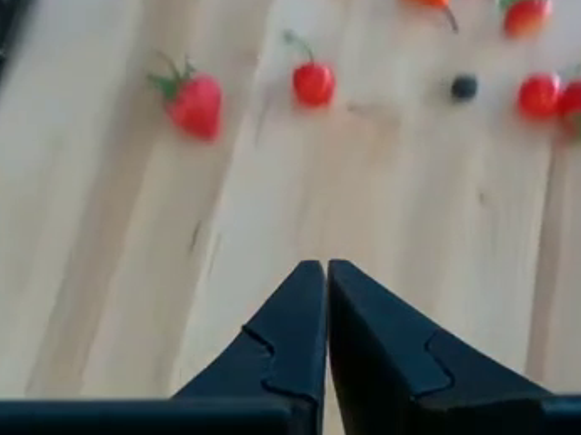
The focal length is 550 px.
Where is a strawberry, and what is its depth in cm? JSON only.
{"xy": [192, 93], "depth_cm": 28.7}
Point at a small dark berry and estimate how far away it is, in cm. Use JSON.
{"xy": [464, 84], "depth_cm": 31.4}
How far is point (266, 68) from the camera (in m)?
0.321
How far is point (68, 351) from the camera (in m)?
0.277
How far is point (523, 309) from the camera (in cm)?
29.0
